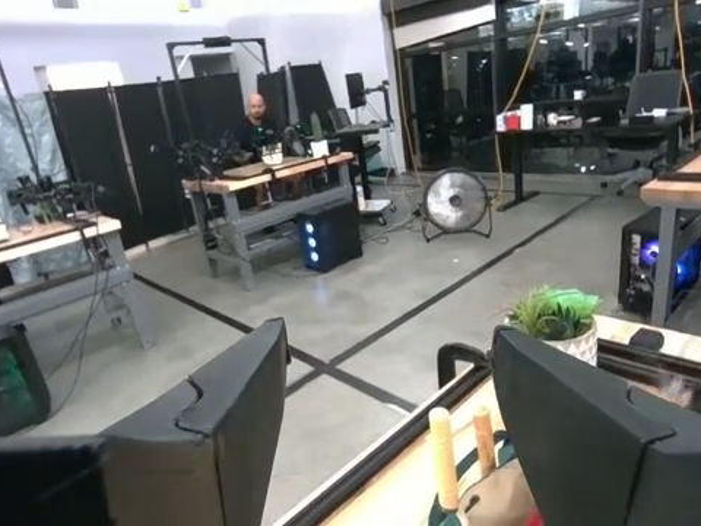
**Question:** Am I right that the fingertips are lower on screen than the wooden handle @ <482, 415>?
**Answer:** no

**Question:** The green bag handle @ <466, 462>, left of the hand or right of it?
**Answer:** right

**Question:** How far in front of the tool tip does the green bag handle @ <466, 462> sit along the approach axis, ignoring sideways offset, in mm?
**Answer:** 292

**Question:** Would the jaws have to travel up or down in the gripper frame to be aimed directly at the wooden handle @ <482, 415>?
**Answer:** down

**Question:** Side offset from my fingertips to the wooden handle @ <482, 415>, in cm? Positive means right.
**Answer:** 11

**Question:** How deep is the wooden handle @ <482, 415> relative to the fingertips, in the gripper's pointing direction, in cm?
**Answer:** 28

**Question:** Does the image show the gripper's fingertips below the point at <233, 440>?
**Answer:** no

